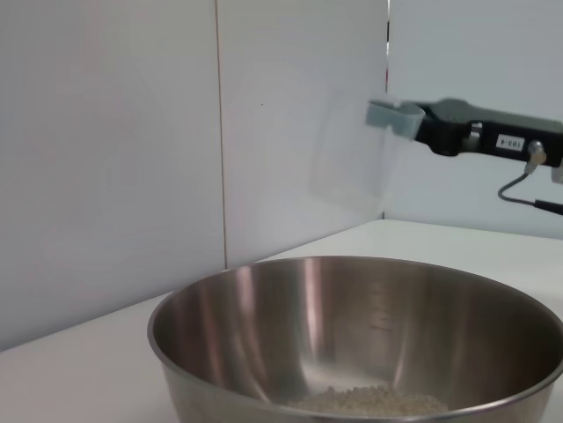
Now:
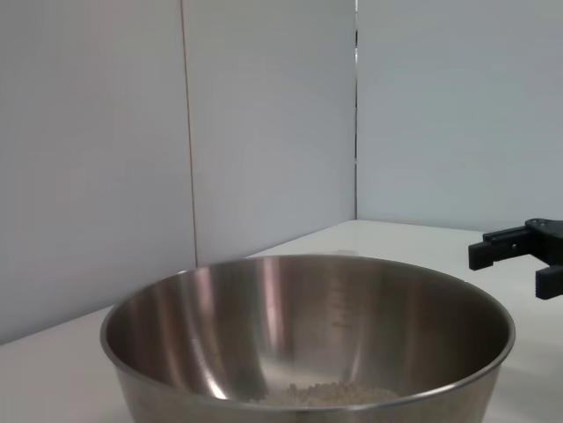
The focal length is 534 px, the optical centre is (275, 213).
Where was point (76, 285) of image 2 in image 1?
[110, 278]
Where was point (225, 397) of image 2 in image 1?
[265, 397]
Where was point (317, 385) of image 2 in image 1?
[355, 388]
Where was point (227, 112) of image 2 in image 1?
[260, 108]
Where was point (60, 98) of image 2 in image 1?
[99, 91]
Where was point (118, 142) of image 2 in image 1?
[154, 136]
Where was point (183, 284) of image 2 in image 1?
[225, 283]
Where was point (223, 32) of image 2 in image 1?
[259, 27]
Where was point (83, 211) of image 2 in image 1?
[118, 204]
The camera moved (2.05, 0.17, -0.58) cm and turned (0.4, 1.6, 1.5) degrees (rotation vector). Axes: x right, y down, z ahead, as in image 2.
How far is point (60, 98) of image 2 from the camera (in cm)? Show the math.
In image 1: (99, 91)
Lens distortion: small
With the camera's turn undone = (99, 91) rotated by (-0.4, -1.6, -1.5) degrees = (79, 99)
Shift in x = 79 - 60 = 19 px
Pixels from centre = 79 - 275 = -196 px
Depth = (focal length * move right - pixels from centre * move ahead) / shift = (534 * 2.05 - (-196) * (-0.58)) / 19 = (1094.7 - 113.68) / 19 = 981.02 / 19 = 51.6 cm
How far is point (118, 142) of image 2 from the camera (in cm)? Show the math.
In image 1: (154, 136)
Lens distortion: small
With the camera's turn undone = (154, 136) rotated by (-0.4, -1.6, -1.5) degrees = (136, 143)
Shift in x = 136 - 118 = 18 px
Pixels from centre = 136 - 275 = -139 px
Depth = (focal length * move right - pixels from centre * move ahead) / shift = (534 * 2.05 - (-139) * (-0.58)) / 18 = (1094.7 - 80.62) / 18 = 1014.08 / 18 = 56.3 cm
